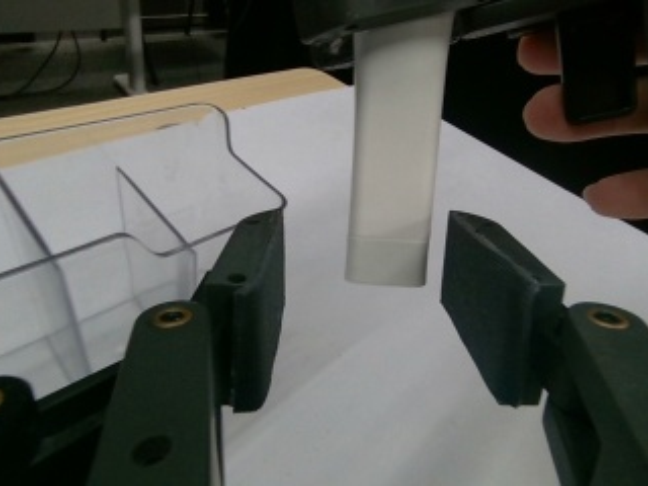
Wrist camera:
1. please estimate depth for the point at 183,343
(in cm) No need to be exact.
6 centimetres
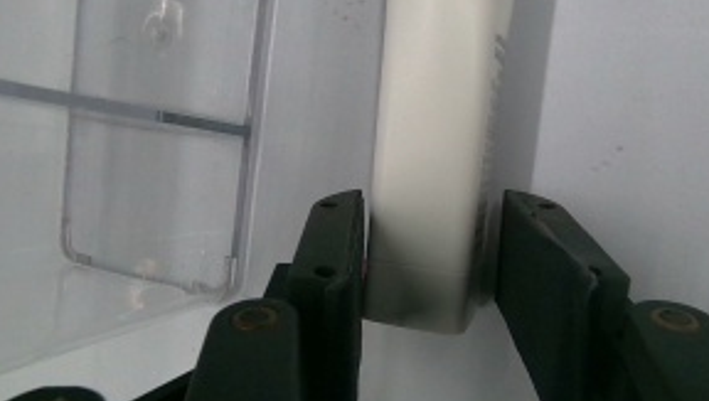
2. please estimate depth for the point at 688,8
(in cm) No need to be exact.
10 centimetres
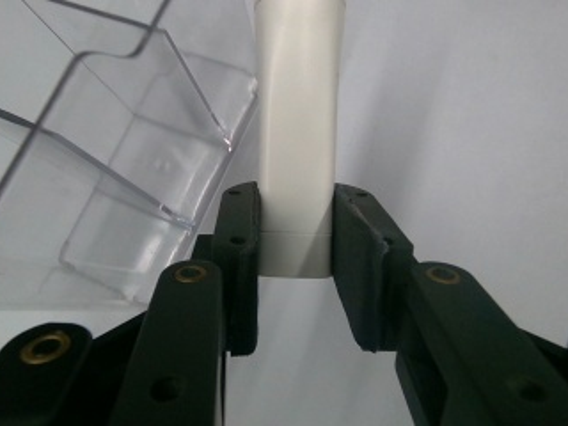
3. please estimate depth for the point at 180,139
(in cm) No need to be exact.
14 centimetres
